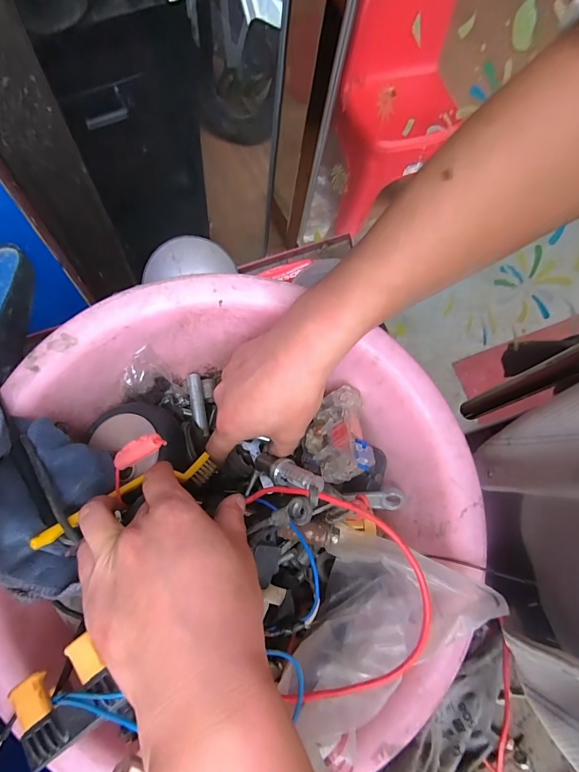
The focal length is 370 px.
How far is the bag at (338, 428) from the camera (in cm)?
33.0
